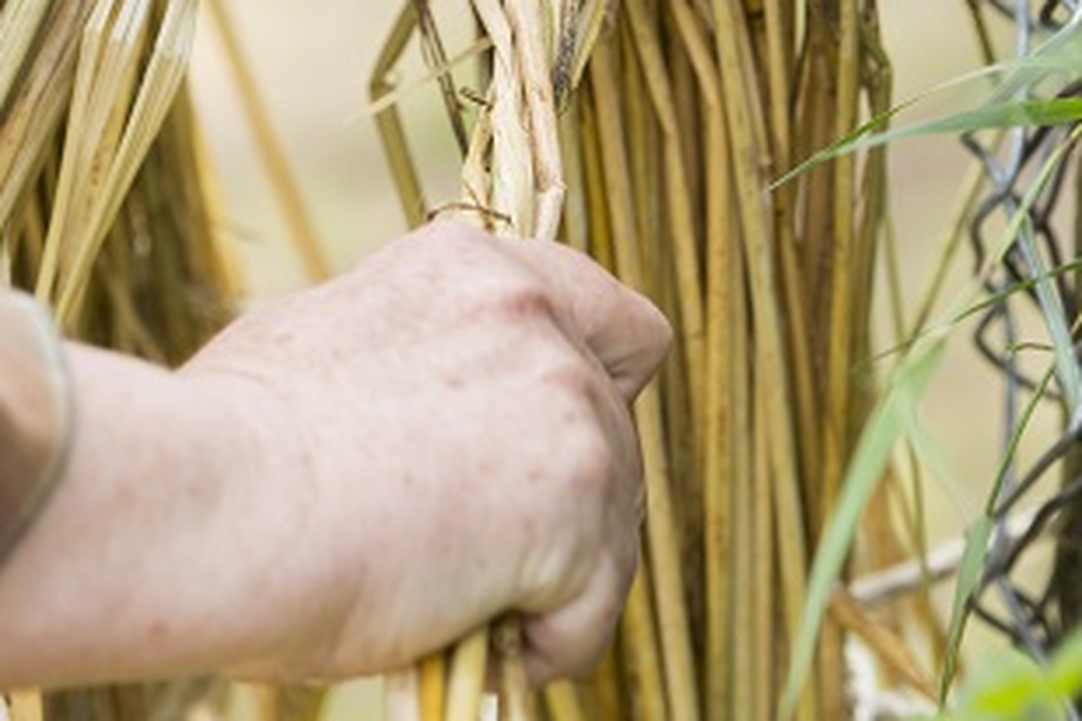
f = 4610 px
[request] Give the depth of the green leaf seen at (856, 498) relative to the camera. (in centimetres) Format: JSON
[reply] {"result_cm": 99.0}
